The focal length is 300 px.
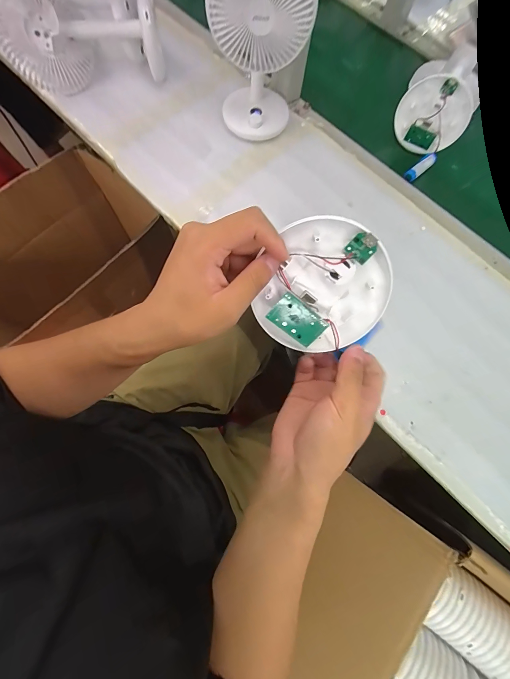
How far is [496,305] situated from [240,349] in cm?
39.5

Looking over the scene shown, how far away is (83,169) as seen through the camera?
86.4 cm

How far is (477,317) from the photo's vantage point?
41.6cm

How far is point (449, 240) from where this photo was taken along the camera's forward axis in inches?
18.32

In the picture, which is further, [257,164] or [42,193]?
[42,193]

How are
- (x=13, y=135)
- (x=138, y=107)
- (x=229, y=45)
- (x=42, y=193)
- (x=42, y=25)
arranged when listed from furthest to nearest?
(x=13, y=135)
(x=42, y=193)
(x=138, y=107)
(x=42, y=25)
(x=229, y=45)

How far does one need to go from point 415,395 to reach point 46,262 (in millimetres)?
1112

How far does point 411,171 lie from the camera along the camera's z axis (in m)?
0.51

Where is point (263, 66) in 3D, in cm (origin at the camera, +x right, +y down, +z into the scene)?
(1.1, -37.8, 41.5)

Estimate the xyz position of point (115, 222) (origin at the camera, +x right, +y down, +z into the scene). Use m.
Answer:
(-0.477, -0.400, 1.027)

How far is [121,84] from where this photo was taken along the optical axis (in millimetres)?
556

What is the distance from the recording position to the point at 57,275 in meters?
1.02

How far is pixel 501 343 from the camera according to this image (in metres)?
0.41

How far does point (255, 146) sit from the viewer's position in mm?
510

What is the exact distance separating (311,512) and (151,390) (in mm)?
334

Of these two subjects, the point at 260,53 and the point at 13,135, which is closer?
the point at 260,53

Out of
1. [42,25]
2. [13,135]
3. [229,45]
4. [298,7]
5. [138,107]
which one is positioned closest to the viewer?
[298,7]

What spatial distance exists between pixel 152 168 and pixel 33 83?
0.802 ft

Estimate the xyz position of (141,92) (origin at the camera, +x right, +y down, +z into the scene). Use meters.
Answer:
(-0.211, -0.457, 0.556)

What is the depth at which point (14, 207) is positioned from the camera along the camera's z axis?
835 mm

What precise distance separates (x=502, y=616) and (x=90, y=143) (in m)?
1.03

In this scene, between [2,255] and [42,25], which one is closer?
[42,25]

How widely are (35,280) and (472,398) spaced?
119.2cm
